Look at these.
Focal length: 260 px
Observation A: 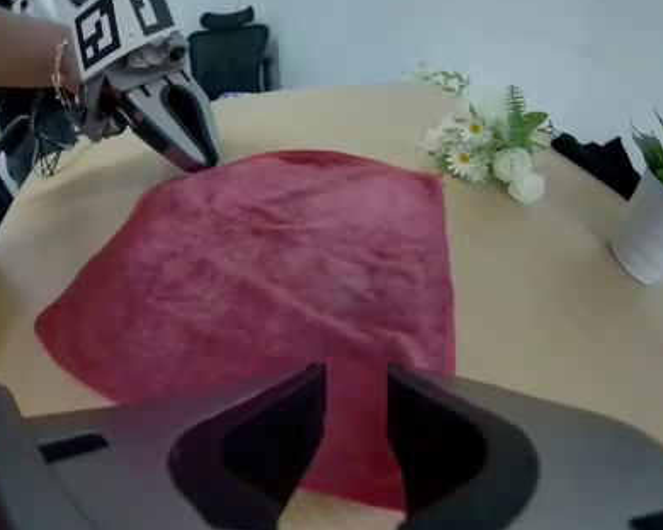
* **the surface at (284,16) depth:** 106 cm
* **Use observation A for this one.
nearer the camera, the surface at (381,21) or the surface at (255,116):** the surface at (255,116)
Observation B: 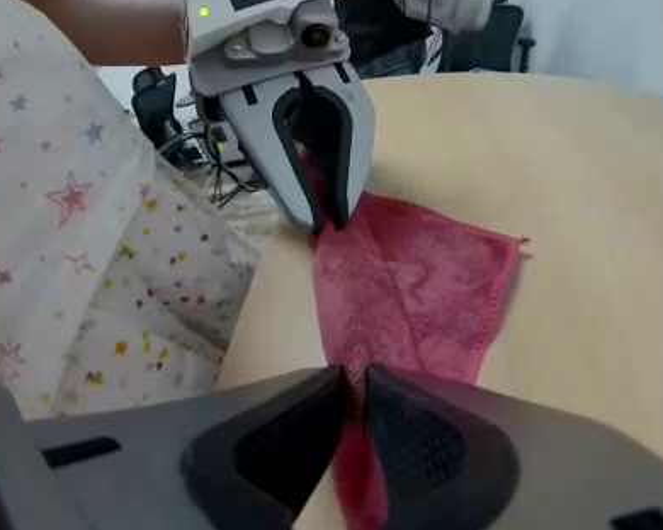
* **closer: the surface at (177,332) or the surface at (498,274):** the surface at (498,274)
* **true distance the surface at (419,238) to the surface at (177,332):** 18 cm
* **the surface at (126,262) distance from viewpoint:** 13 cm
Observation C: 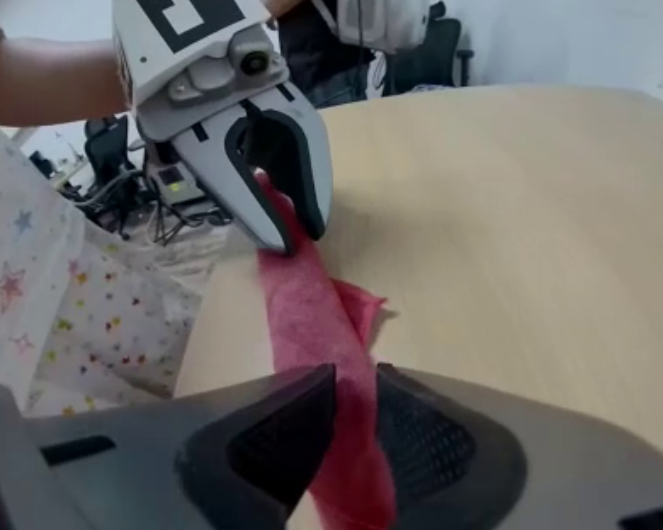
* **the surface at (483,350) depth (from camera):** 12 cm
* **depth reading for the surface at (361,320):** 15 cm
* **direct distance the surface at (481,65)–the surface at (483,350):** 169 cm
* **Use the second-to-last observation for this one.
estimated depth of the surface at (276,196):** 15 cm
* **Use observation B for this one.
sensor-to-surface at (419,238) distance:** 16 cm
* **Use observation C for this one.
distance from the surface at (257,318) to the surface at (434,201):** 17 cm
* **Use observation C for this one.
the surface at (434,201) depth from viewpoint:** 21 cm
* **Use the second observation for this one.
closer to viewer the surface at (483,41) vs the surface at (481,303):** the surface at (481,303)
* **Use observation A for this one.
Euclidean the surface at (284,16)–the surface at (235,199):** 157 cm
